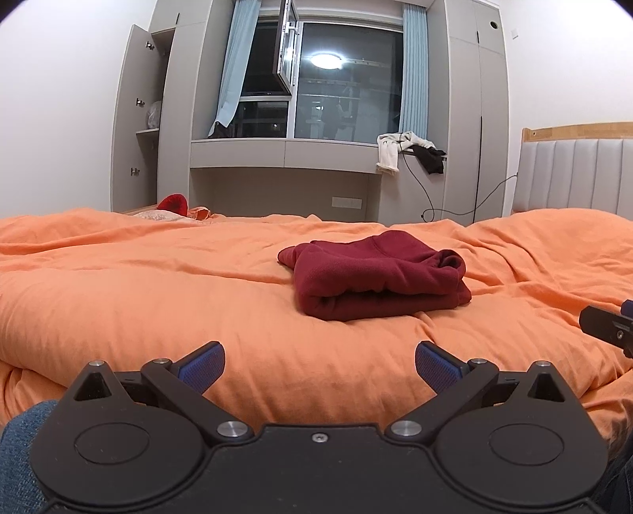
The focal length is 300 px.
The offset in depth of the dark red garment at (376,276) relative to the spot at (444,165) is -157 centimeters.
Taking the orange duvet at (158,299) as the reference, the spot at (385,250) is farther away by 21 centimeters.
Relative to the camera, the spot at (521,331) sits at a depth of 28 centimeters.
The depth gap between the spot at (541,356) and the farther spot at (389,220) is 175 centimeters.
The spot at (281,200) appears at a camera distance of 244 centimeters.
